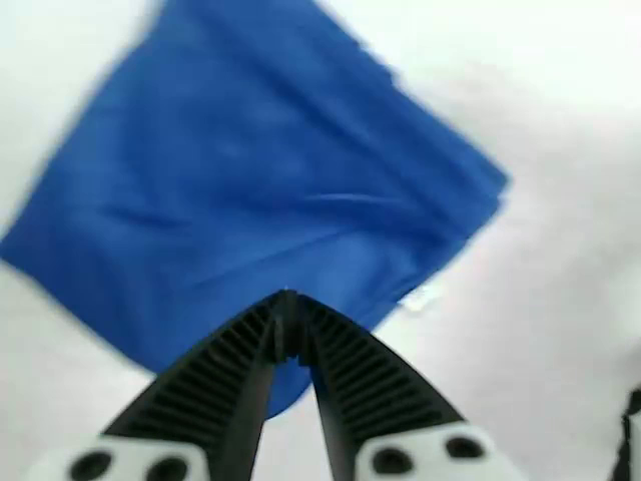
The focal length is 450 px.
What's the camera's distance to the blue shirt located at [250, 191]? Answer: 0.198m
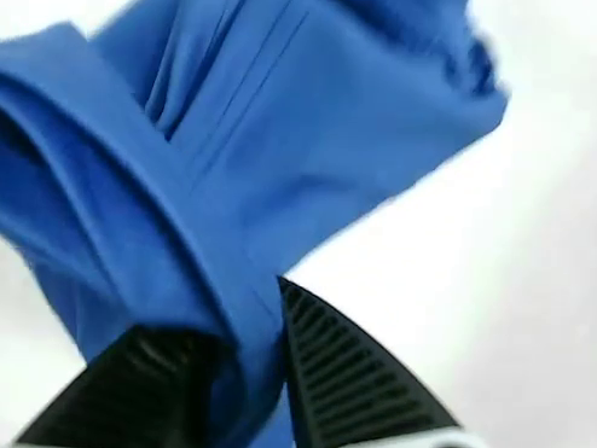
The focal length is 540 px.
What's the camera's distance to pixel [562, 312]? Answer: 0.239m
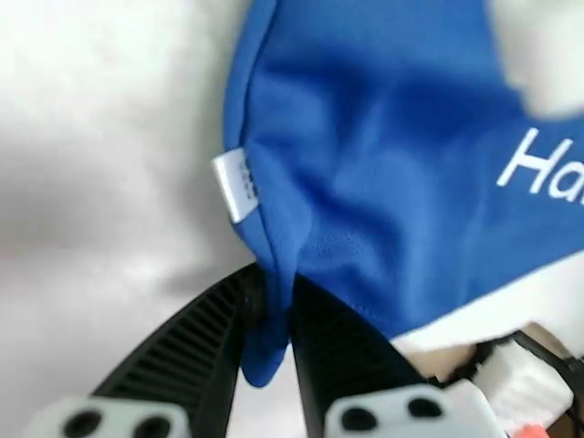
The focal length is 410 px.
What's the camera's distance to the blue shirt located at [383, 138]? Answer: 0.117m
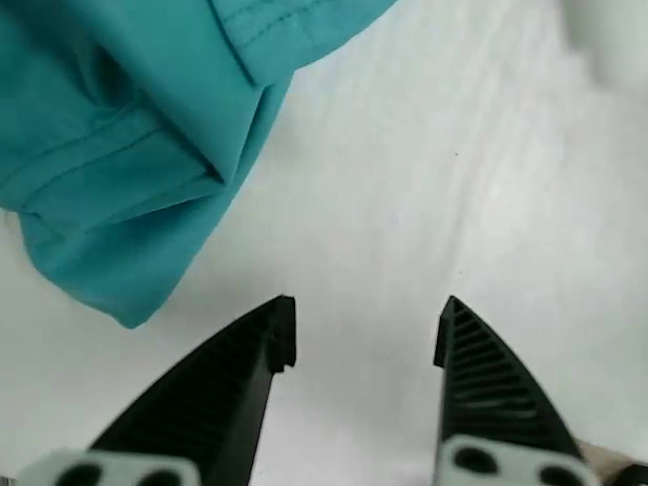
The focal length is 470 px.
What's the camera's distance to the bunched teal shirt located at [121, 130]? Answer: 0.130m
